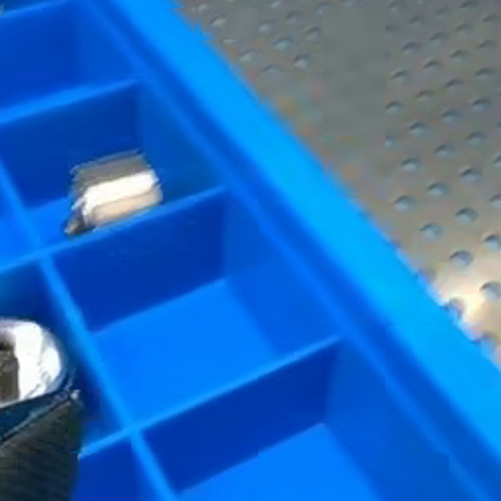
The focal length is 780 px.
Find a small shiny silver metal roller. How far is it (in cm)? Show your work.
Location: (120, 185)
Edge pixels: (72, 202), (155, 174)
Apparent span = √((155 − 72)² + (202 − 174)²) = 88 px
Real span ≈ 2.4 cm
Distance from the camera = focal length × real span / apparent span = 780 × 2.4 / 88 = 21.3 cm
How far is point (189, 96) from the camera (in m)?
0.212
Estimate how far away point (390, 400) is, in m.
0.161
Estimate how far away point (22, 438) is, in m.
0.084
